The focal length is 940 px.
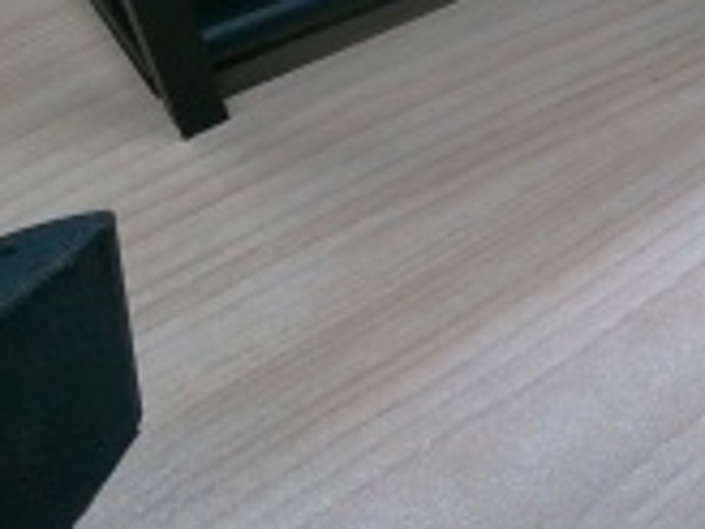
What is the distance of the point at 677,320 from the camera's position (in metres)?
0.187

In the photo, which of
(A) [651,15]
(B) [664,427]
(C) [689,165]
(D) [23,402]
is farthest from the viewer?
(A) [651,15]

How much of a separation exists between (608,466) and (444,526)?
32 millimetres

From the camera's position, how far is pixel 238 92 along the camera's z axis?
25.1 cm

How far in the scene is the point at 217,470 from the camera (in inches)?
7.19

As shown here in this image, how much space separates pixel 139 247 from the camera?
0.727 feet

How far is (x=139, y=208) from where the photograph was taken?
0.229 metres

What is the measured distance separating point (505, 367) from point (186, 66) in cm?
10.5

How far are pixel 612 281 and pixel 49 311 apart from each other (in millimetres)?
137

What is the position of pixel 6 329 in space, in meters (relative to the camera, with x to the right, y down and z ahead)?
(-0.027, 0.005, 0.080)

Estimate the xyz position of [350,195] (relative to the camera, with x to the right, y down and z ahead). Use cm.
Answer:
(0.0, -1.7, 22.3)

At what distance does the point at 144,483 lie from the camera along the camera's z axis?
0.183 meters

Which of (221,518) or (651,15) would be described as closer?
(221,518)

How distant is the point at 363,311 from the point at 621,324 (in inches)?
2.13

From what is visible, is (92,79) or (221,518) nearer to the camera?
(221,518)

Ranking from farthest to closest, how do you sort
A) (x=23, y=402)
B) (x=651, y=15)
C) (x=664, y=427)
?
(x=651, y=15), (x=664, y=427), (x=23, y=402)

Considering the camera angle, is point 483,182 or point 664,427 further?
point 483,182

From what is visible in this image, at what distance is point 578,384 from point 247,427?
0.065 metres

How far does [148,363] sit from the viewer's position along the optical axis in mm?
200

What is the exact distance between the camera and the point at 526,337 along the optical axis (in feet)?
0.625

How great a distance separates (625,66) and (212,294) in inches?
4.79

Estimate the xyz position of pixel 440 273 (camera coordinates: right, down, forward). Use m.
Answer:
(0.020, 0.002, 0.205)

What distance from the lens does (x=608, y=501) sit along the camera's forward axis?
0.545 ft
